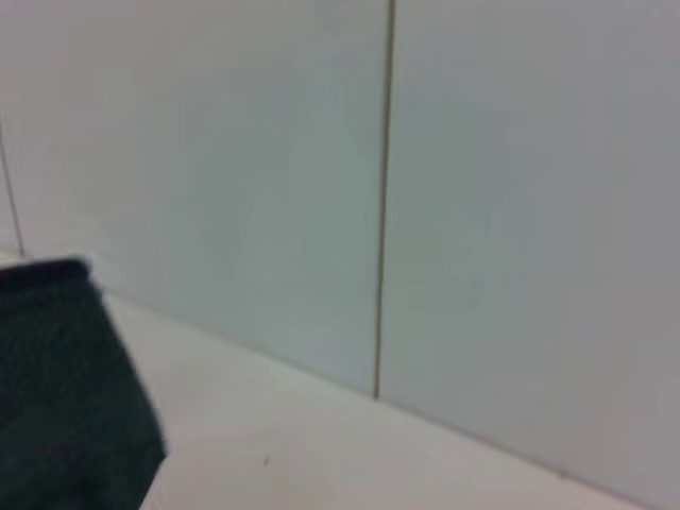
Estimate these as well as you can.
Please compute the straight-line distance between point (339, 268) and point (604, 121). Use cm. Approx. 15.3 centimetres
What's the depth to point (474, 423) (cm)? Approx. 33.9 centimetres
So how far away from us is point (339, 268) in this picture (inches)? Approx. 13.6 inches
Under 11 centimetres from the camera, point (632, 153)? No
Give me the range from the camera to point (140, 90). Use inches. Approx. 15.1 inches
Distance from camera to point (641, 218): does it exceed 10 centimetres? Yes
